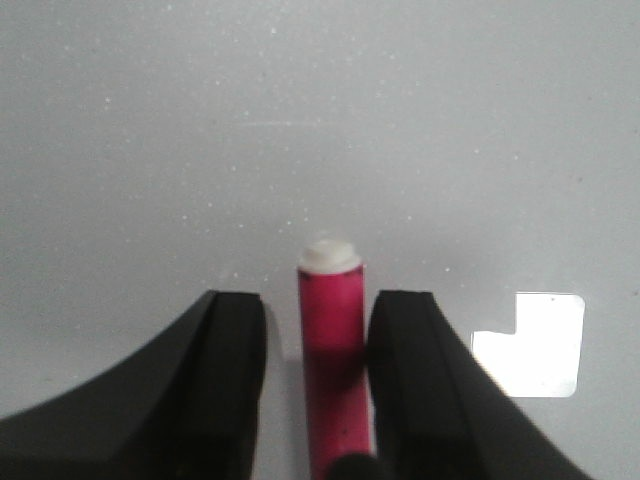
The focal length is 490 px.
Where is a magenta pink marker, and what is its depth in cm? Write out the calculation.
Position in the image: (332, 331)
Edges: (303, 360), (364, 358)
Span in pixels = √((364 - 303)² + (360 - 358)²) = 61 px
Physical span ≈ 1.4 cm
Depth = focal length × physical span / span in pixels = 490 × 1.4 / 61 = 11.2 cm
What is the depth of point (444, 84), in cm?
11.8
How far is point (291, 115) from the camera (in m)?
0.12
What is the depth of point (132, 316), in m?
0.12
